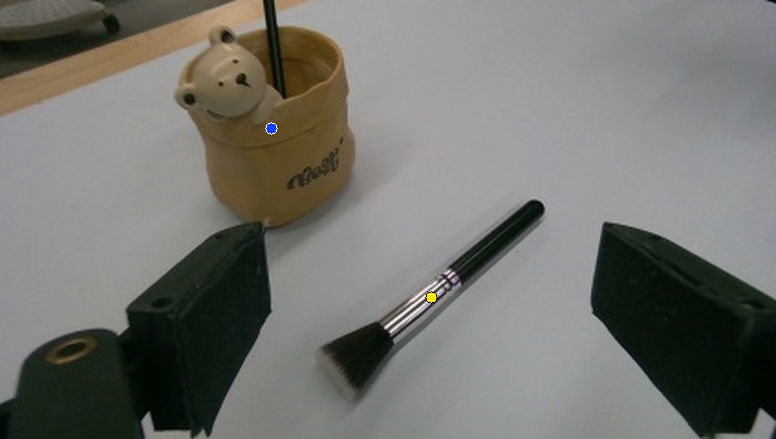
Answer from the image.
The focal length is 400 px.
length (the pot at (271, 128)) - 0.104 m.
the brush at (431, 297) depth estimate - 0.192 m.
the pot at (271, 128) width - 0.070 m.
